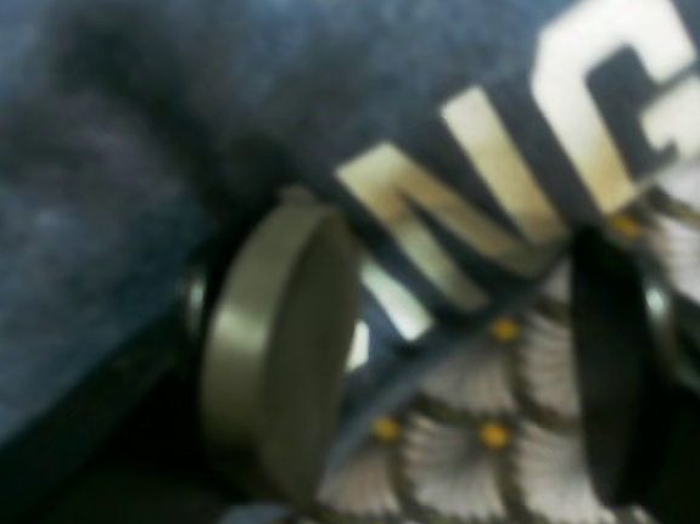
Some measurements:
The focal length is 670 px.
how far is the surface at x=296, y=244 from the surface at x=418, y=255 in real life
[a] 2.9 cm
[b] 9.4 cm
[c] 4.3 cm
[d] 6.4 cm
[c] 4.3 cm
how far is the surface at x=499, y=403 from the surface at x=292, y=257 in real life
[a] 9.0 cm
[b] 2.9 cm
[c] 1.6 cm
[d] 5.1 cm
[a] 9.0 cm
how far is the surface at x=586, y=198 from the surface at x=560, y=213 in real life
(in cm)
0.6 cm.
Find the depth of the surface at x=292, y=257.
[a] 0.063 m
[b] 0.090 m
[b] 0.090 m
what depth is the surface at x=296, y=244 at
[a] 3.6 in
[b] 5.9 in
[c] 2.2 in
[a] 3.6 in
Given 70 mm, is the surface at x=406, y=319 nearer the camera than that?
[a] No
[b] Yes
[a] No
